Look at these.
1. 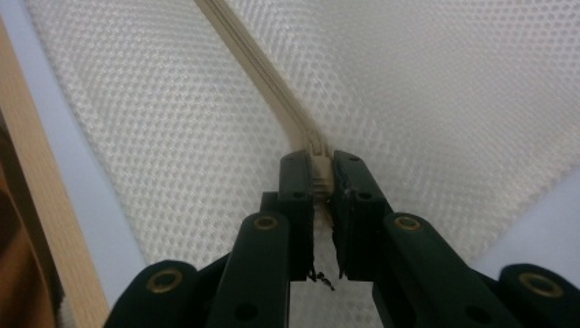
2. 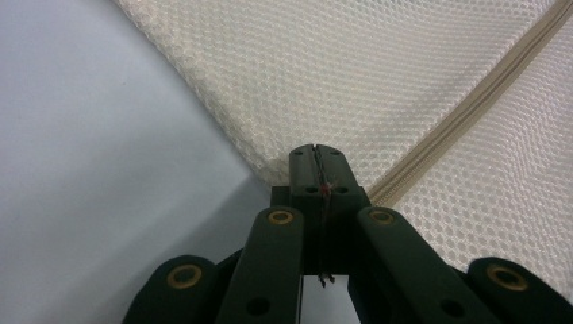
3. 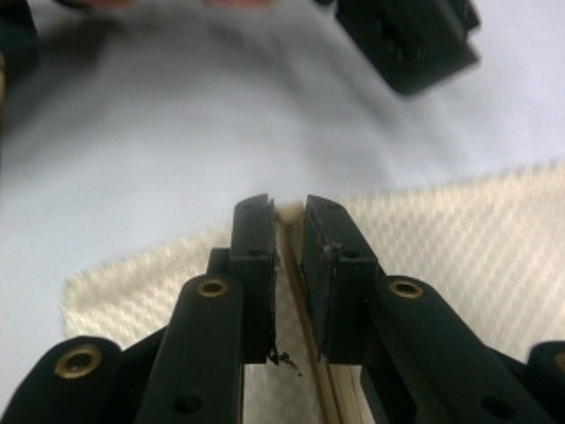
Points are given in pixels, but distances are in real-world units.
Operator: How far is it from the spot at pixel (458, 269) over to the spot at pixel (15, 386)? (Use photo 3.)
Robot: They're about 142 millimetres apart.
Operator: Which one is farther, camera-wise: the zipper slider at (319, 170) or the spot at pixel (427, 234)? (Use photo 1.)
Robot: The farther one is the zipper slider at (319, 170).
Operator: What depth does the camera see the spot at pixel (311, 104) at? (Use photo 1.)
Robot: The spot at pixel (311, 104) sits about 130 millimetres away.
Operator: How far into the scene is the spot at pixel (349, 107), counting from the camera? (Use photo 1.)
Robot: Its depth is about 138 millimetres.
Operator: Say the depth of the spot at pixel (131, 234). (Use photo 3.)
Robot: It's 133 millimetres away.
